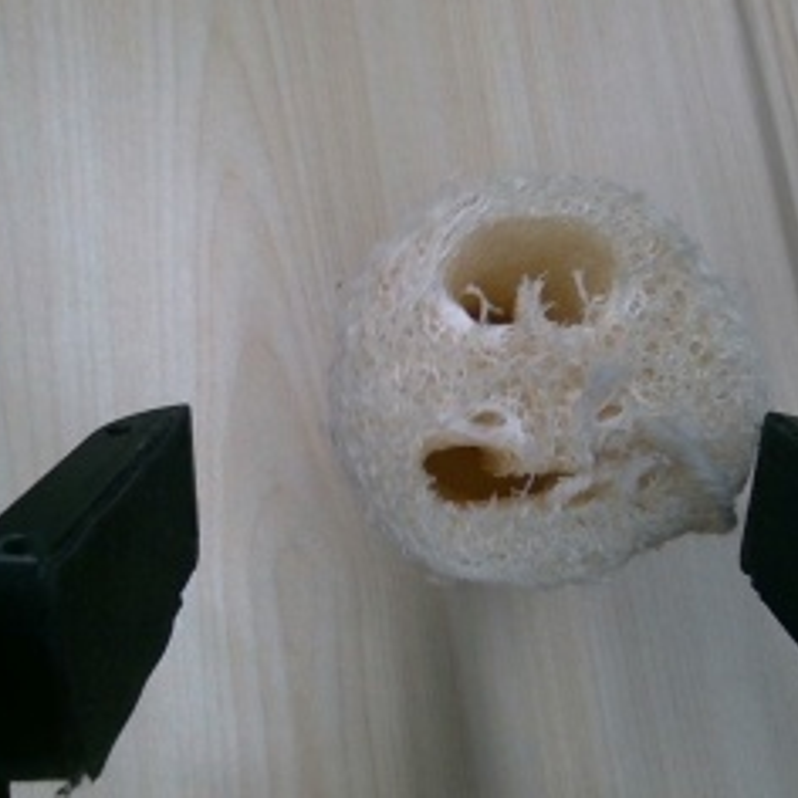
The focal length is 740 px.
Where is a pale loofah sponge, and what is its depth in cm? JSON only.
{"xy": [549, 400], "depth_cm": 10.3}
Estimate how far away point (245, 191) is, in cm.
18.9
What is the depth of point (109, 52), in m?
0.194
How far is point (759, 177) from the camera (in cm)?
19.0
